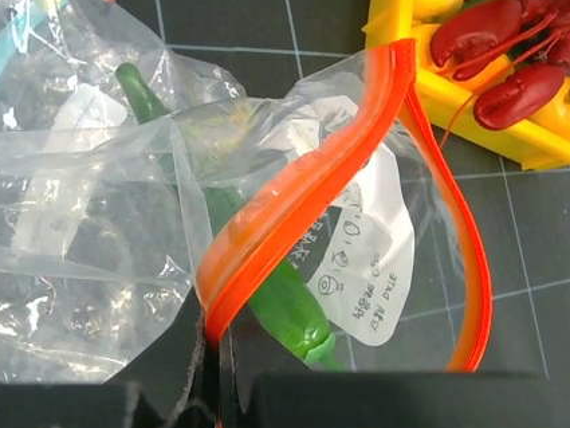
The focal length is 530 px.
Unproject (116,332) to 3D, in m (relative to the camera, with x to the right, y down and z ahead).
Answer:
(-0.089, 0.062, 0.269)

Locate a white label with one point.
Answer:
[369,263]

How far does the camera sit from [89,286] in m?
0.272

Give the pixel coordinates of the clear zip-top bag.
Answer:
(134, 220)

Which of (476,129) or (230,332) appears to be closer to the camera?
(230,332)

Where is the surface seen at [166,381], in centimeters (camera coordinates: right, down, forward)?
(-1.9, 2.6, 8.1)

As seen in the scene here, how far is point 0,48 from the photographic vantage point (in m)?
0.279

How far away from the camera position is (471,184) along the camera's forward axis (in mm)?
489

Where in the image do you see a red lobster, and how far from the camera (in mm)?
(550, 19), 422 mm

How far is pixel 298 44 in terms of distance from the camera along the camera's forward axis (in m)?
0.419

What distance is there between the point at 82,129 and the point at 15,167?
0.042 m

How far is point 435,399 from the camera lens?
3.4 cm

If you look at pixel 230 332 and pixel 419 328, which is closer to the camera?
pixel 230 332

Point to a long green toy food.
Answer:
[285,302]

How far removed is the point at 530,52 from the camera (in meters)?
0.415

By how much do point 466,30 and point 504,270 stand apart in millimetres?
213

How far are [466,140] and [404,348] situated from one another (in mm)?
201

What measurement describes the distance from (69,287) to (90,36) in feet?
0.488

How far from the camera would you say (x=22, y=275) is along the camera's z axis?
0.262m

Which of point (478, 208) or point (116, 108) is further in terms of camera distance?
point (478, 208)

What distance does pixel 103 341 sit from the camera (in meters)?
0.267
